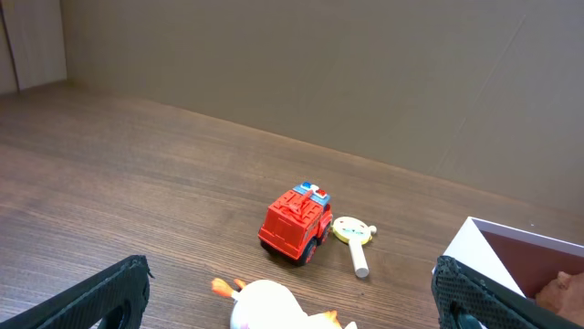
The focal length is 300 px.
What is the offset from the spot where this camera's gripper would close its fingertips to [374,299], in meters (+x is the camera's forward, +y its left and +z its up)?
(0.218, -0.088, -0.109)

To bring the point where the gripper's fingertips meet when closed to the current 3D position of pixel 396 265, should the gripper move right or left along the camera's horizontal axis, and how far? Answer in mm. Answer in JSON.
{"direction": "right", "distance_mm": 129}

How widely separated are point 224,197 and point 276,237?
12.2cm

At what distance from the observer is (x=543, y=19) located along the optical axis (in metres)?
0.472

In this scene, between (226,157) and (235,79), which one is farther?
(235,79)

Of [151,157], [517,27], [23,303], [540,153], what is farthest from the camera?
[540,153]

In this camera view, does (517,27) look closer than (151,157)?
No

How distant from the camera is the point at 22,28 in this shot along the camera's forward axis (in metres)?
0.509

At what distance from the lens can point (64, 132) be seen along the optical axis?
1.483ft

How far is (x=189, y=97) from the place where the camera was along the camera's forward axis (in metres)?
0.619

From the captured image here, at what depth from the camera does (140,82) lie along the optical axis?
0.618 m

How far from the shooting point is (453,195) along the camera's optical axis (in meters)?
0.575

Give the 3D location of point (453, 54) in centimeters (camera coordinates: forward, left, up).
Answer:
(51.3, -28.0, 19.4)

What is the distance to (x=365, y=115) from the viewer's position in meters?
0.587

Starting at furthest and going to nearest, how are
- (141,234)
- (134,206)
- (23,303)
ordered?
(134,206)
(141,234)
(23,303)

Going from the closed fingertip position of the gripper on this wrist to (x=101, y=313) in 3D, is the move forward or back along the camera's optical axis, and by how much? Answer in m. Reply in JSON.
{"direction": "back", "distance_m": 0.022}

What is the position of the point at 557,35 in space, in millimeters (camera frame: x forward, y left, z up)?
(479, -431, 212)

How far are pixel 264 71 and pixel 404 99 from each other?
274 millimetres

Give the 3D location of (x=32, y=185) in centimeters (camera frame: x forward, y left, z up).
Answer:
(34.2, 30.4, -2.3)

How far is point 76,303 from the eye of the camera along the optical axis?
0.212 feet

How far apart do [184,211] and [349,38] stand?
0.399m

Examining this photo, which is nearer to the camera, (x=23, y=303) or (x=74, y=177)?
(x=23, y=303)

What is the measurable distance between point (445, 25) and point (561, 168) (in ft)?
1.242

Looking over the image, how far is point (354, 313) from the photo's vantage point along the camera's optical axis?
292 mm

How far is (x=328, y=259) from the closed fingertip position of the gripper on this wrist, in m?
0.269

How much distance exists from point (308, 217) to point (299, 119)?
339 millimetres

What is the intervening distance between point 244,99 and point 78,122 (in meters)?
0.290
